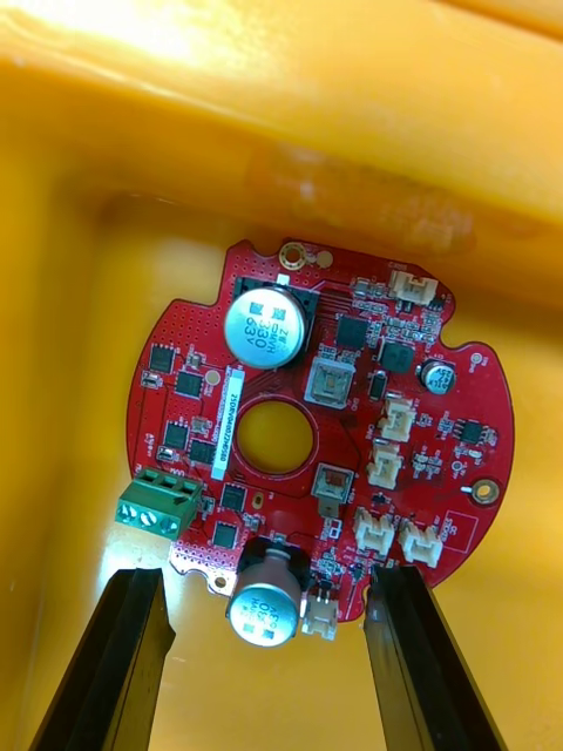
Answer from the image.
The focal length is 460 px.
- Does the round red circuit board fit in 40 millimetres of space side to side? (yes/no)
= No
